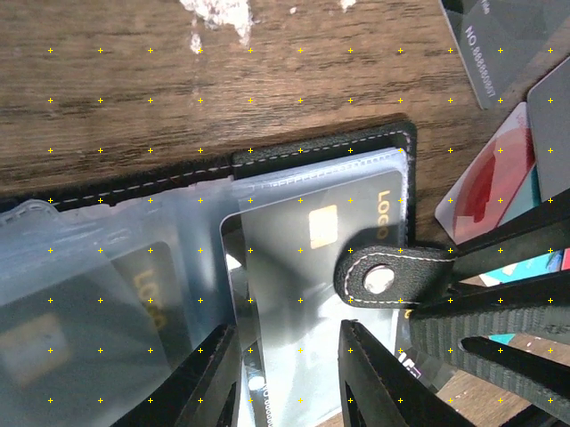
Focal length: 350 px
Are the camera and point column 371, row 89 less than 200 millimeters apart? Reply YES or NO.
YES.
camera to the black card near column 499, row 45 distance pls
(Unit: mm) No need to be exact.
111 millimeters.
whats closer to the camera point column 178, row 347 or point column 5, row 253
Point column 5, row 253.
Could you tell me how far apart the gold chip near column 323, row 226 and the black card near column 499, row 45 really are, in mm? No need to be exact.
84 millimeters.
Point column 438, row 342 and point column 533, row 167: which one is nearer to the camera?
Point column 438, row 342.
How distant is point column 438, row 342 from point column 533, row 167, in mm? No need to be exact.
91 millimeters.
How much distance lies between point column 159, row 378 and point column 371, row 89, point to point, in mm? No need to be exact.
95 millimeters.
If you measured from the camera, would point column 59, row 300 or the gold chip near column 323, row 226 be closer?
Point column 59, row 300.
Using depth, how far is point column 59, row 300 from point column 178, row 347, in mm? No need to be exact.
30 millimeters.
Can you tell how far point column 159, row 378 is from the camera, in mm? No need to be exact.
88 millimeters.
